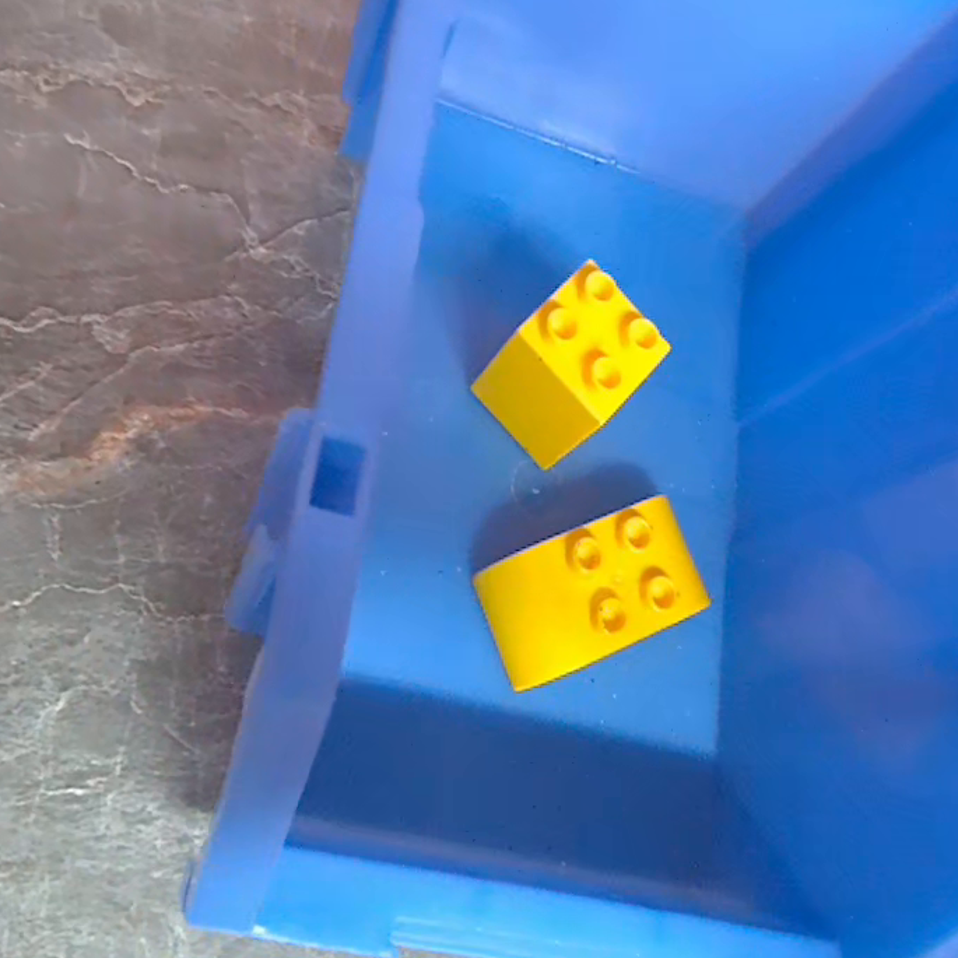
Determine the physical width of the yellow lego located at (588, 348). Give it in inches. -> 1.2 in
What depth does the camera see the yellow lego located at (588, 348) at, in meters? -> 0.244 m
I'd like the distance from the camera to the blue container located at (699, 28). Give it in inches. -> 10.0 in
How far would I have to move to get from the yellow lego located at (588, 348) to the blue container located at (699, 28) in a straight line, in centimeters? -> 8.9 cm
